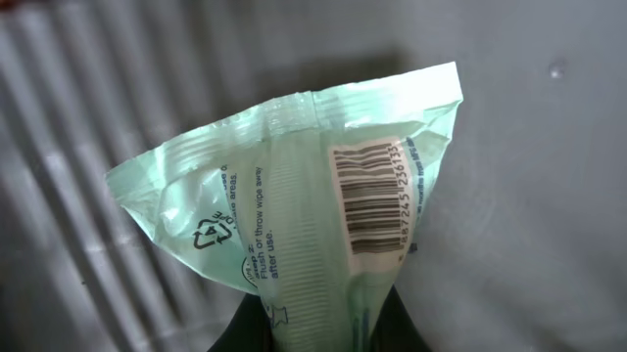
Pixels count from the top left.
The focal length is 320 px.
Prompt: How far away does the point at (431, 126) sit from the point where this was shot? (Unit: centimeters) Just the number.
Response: 8.7

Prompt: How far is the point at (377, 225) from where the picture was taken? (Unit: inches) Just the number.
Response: 2.9

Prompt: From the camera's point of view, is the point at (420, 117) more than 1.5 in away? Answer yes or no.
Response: yes

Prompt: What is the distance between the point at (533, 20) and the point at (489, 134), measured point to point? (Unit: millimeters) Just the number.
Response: 33

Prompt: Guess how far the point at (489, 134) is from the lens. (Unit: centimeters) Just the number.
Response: 9.6

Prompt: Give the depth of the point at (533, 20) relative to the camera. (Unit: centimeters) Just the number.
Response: 8.9

